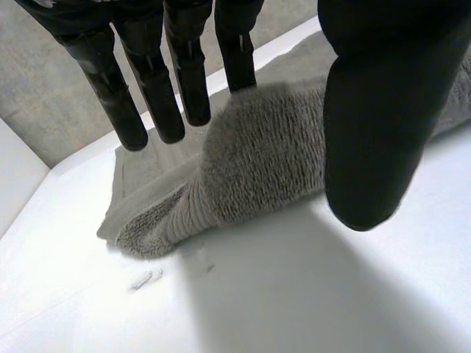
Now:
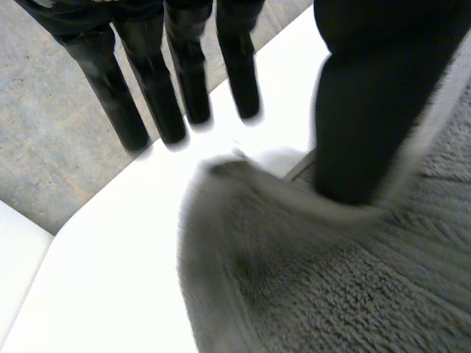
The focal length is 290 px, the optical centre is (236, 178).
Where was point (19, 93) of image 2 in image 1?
[45, 59]
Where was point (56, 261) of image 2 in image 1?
[50, 184]
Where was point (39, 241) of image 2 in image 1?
[39, 170]
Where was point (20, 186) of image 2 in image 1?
[32, 127]
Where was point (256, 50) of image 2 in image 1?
hidden
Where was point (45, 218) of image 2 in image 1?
[46, 154]
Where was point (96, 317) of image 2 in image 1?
[71, 209]
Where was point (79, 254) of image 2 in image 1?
[67, 181]
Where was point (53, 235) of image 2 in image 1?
[50, 168]
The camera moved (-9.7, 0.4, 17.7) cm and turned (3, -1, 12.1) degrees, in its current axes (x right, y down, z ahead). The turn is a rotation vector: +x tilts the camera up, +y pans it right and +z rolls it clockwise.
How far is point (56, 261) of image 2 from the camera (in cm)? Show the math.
Same point in image 1: (50, 184)
Lens distortion: small
With the camera's turn undone = (50, 184) rotated by (-3, 1, -12.1) degrees = (63, 237)
Parallax in y = 237 − 261 = -24 px
Pixels from centre = 237 − 178 = 59 px
Depth = (focal length × move down − pixels from centre × move ahead) / parallax = (290 × 0.4 − 59 × 17.7) / (-24) = (116 − 1044.3) / (-24) = -928.3 / (-24) = 38.7 cm
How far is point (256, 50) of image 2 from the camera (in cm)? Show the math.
Same point in image 1: hidden, so can't triangulate
Estimated depth ≈ 54.0 cm
